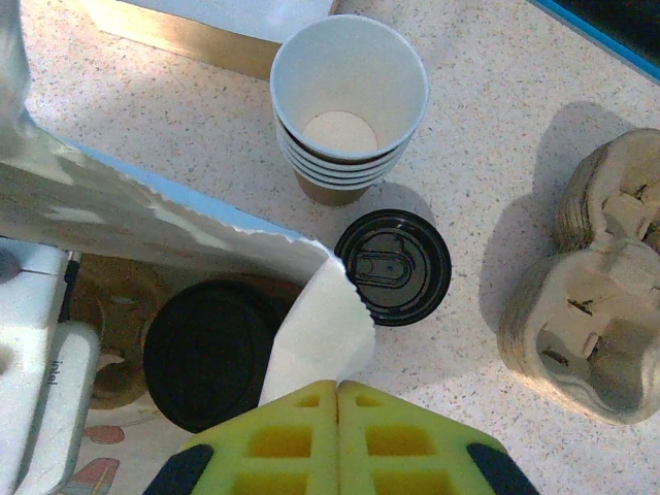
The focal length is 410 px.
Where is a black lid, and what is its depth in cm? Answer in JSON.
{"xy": [395, 255], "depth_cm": 32.5}
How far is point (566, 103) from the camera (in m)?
0.39
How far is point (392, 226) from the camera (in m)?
0.32
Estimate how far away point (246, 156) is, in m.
0.36
